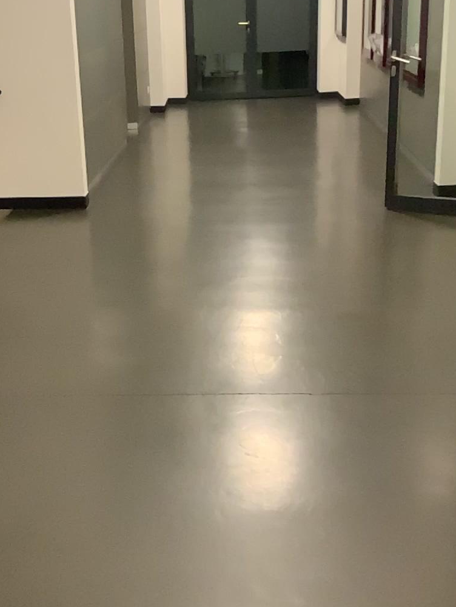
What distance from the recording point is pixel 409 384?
3.84 metres

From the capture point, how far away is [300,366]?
4055 mm

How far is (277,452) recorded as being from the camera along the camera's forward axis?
3324mm

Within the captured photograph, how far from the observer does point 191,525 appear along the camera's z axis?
2882mm

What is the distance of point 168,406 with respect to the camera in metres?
3.69

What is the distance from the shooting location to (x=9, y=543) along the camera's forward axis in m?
2.79

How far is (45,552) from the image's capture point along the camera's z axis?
2.75m

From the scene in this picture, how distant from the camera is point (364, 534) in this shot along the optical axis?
2822 mm
